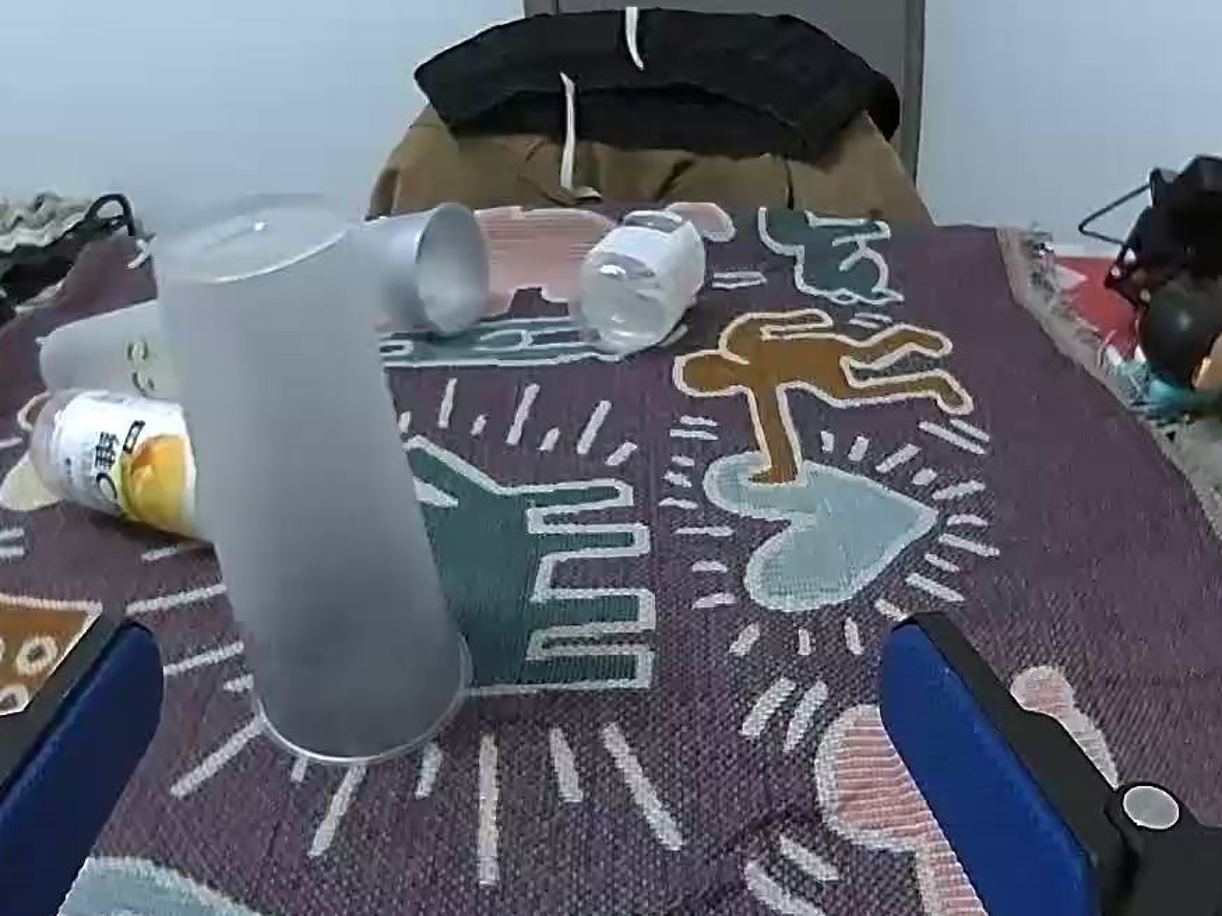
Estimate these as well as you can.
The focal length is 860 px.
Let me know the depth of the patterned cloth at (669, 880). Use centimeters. 23.1 centimeters
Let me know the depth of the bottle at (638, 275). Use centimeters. 51.1 centimeters
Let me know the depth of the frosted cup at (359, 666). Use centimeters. 27.1 centimeters
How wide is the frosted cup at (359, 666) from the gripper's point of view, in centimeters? 6.6 centimeters
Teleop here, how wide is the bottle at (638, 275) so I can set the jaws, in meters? 0.067 meters
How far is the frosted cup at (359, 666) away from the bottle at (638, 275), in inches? 12.3 inches
